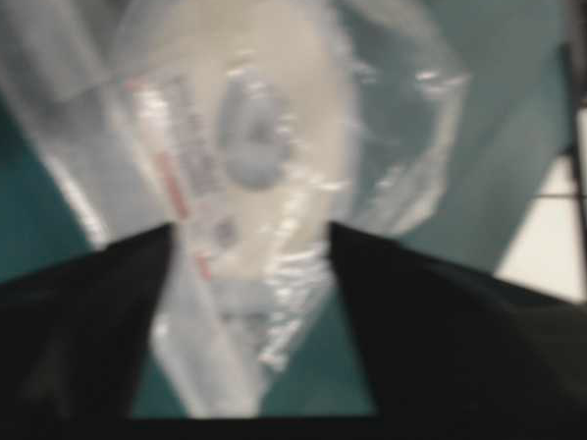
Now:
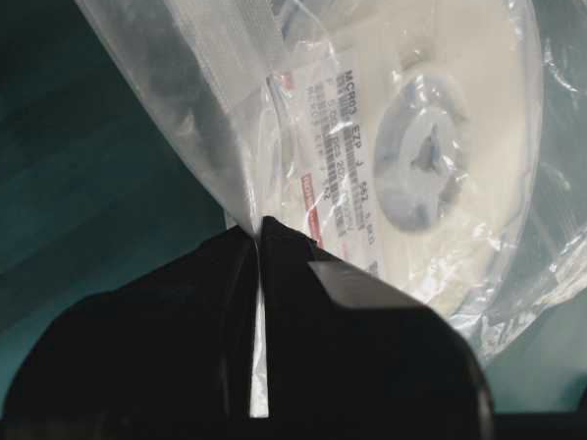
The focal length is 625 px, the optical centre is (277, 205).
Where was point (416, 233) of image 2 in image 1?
[260, 191]
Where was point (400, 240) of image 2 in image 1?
[247, 195]
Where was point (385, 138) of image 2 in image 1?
[225, 118]
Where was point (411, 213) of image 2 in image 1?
[256, 176]
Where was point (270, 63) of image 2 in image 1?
[131, 62]
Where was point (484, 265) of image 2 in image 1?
[322, 220]
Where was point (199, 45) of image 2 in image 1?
[80, 50]
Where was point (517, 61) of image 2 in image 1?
[329, 64]
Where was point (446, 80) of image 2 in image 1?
[270, 77]
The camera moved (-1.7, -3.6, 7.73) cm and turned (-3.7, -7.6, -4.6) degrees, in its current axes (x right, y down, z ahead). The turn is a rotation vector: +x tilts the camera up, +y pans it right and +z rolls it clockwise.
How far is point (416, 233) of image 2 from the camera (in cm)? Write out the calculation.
In image 1: (260, 191)
Lens distortion: small
Without the rotation = (260, 191) rotated by (3.7, 7.6, 4.6) degrees = (346, 152)
Parallax in y = 152 - 233 = -81 px
Pixels from centre = 152 - 205 = -53 px
Depth = (focal length × move down - pixels from centre × move ahead) / parallax = (625 × (-3.6) - (-53) × 7.73) / (-81) = (-2250 - (-409.69)) / (-81) = -1840.31 / (-81) = 22.7 cm
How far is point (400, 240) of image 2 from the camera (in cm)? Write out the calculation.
In image 1: (247, 195)
Lens distortion: small
Without the rotation = (247, 195) rotated by (3.7, 7.6, 4.6) degrees = (333, 155)
Parallax in y = 155 - 240 = -85 px
Pixels from centre = 155 - 205 = -50 px
Depth = (focal length × move down - pixels from centre × move ahead) / parallax = (625 × (-3.6) - (-50) × 7.73) / (-85) = (-2250 - (-386.5)) / (-85) = -1863.5 / (-85) = 21.9 cm
